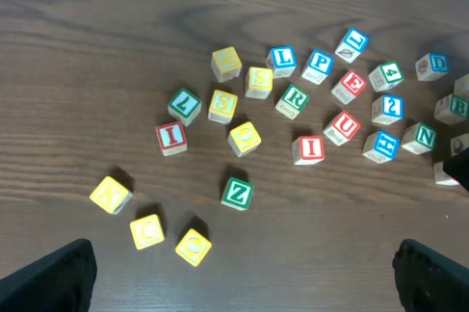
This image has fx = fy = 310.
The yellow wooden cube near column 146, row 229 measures 3 cm across.
